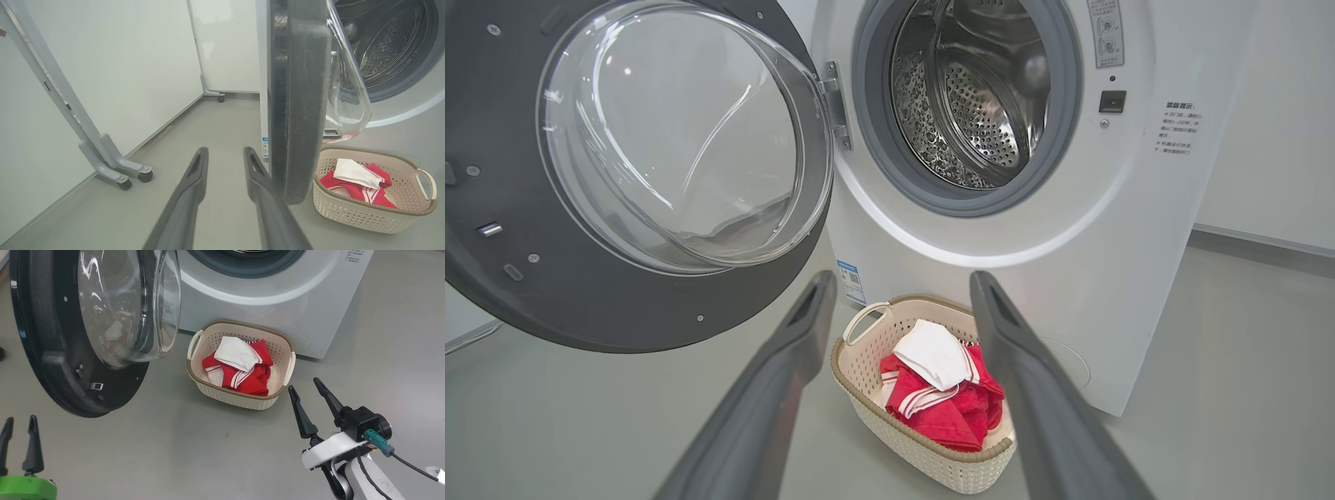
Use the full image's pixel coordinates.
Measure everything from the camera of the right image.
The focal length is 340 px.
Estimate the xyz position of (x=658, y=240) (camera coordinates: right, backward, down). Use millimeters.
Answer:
(-237, -345, -39)

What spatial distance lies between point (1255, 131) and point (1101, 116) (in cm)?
68.3

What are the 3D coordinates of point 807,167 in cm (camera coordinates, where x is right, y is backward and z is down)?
(-11.1, -45.7, -15.0)

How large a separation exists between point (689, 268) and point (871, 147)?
0.339 meters

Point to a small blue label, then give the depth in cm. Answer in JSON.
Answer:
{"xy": [848, 278], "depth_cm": 78.1}

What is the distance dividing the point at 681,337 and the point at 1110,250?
0.516 meters

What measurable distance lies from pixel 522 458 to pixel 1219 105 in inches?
45.93

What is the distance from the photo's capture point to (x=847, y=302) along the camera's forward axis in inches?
34.02

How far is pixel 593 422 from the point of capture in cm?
67.5

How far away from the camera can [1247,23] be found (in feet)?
0.811

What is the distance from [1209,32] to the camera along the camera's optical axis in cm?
26.3

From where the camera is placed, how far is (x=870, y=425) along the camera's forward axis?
0.545m

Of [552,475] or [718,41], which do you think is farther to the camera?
[552,475]

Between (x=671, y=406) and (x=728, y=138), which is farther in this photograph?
(x=671, y=406)

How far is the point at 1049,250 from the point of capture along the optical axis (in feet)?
1.485

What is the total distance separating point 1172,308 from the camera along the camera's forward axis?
72.6cm

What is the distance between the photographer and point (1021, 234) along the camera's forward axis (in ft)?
1.586

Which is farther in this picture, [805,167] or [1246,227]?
[1246,227]
